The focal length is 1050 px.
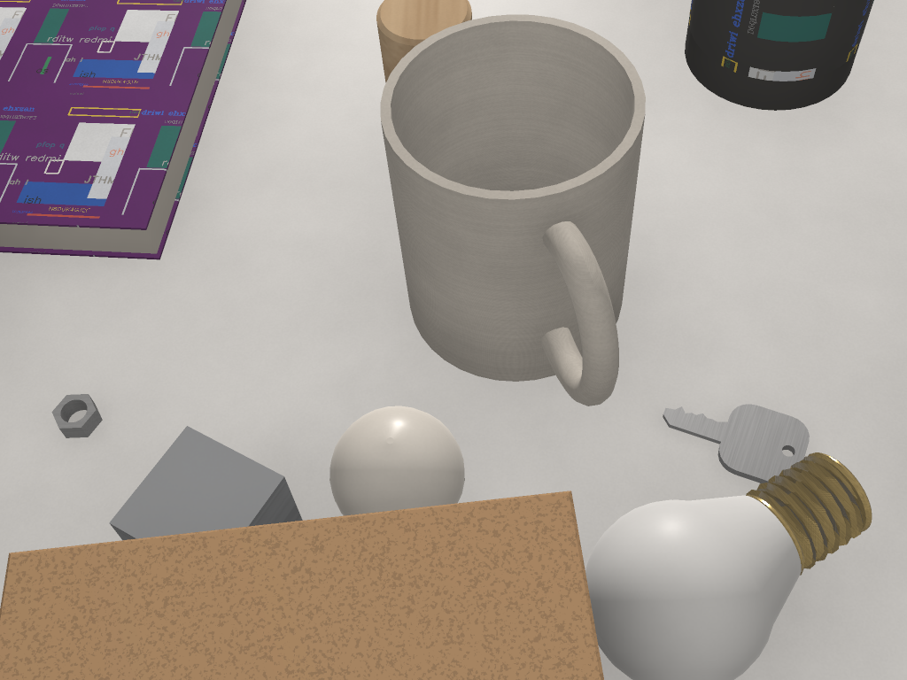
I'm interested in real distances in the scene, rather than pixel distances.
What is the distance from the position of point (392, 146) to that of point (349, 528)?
112 millimetres

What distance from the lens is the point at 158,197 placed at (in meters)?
0.389

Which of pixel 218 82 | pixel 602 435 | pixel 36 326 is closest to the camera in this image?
pixel 602 435

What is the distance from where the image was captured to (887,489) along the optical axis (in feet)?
1.052

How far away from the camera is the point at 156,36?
435mm

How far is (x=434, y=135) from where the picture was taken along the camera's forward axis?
34.2 cm

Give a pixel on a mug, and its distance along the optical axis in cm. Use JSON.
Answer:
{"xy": [503, 243], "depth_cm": 29.2}

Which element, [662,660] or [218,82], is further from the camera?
[218,82]

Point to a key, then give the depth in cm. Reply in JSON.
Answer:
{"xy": [748, 439], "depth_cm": 33.0}

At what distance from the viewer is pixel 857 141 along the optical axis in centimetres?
40.3

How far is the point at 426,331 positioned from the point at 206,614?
153mm

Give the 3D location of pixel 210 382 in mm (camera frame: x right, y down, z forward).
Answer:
(-83, 15, 357)

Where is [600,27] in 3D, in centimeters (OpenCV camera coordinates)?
(6.2, -13.3, 44.9)

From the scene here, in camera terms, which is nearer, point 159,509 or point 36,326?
point 159,509

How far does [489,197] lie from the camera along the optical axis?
0.278m

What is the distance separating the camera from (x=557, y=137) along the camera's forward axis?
35.2 cm

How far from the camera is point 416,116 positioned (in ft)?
1.074

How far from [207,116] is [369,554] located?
0.261 metres

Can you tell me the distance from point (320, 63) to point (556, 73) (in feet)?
0.494
